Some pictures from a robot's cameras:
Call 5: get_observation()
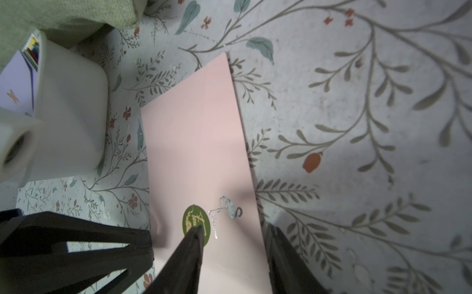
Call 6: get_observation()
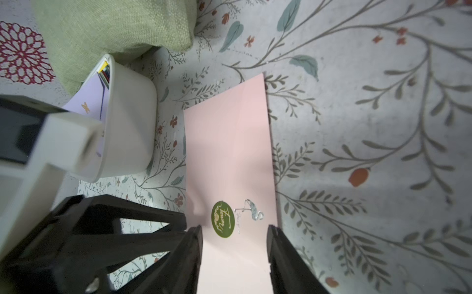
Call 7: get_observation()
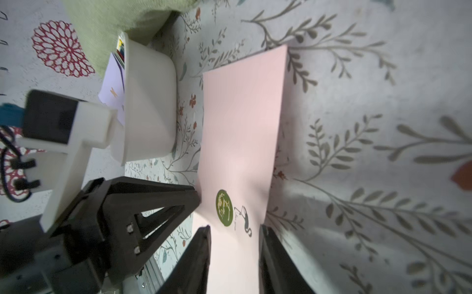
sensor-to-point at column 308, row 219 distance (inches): 3.6
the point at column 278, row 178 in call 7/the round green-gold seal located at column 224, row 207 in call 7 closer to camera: point at column 278, row 178 in call 7
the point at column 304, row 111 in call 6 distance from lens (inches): 4.6
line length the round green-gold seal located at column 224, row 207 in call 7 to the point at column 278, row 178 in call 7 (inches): 2.5
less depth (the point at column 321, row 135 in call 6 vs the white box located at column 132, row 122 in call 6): point at column 321, row 135 in call 6
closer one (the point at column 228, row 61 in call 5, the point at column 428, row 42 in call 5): point at column 428, row 42 in call 5
